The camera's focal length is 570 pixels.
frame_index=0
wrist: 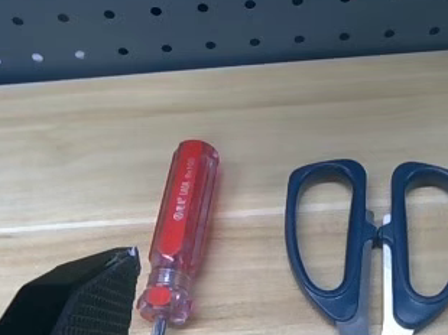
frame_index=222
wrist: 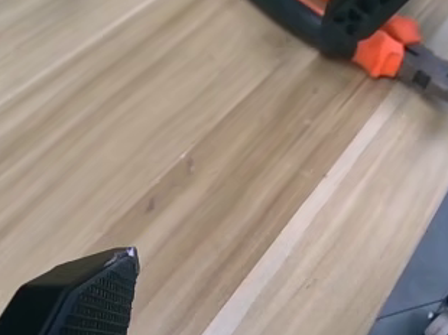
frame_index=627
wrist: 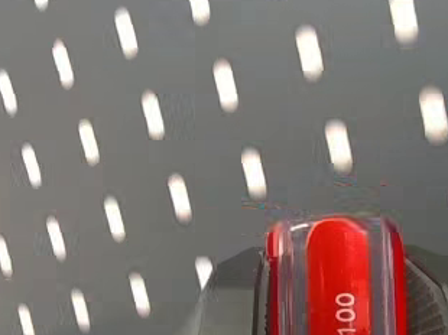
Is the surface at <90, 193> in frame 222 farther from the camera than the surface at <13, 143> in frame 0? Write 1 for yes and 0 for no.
0

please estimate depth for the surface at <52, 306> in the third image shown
17.7 centimetres

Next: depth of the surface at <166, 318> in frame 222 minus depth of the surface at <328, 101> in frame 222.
-8.3 centimetres

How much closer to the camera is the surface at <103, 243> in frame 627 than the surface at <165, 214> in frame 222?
8.1 centimetres

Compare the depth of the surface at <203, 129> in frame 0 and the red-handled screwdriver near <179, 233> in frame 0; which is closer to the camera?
the red-handled screwdriver near <179, 233> in frame 0

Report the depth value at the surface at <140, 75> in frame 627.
16.1 centimetres

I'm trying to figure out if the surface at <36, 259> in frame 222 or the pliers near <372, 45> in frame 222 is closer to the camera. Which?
the surface at <36, 259> in frame 222

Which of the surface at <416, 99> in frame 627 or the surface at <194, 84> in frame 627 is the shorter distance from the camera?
the surface at <416, 99> in frame 627

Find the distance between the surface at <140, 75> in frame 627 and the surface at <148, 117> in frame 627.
1.2 centimetres

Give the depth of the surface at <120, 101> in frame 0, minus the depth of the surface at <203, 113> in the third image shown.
17.0 centimetres

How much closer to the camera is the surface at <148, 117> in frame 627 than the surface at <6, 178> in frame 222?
8.9 centimetres

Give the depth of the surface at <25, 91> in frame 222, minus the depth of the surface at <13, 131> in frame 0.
-4.4 centimetres

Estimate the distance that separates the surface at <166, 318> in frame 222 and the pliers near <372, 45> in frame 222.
18.6 centimetres

